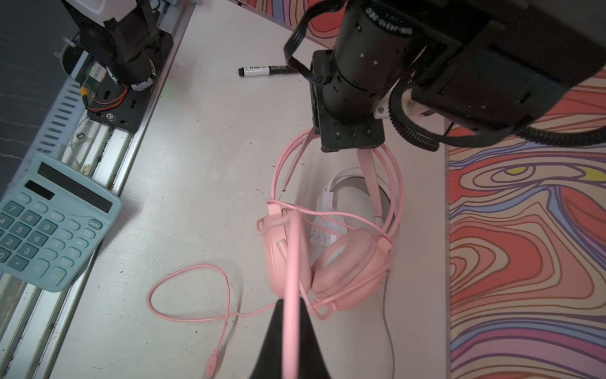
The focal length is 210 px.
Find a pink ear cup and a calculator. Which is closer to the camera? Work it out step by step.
Pink ear cup: at (333, 277), depth ≈ 24.2 cm
Calculator: at (60, 211), depth ≈ 29.6 cm
Compare the depths: 24.2 < 29.6
Closer to the camera: pink ear cup
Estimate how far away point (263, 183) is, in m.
0.420
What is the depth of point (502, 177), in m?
0.498
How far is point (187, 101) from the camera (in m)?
0.407
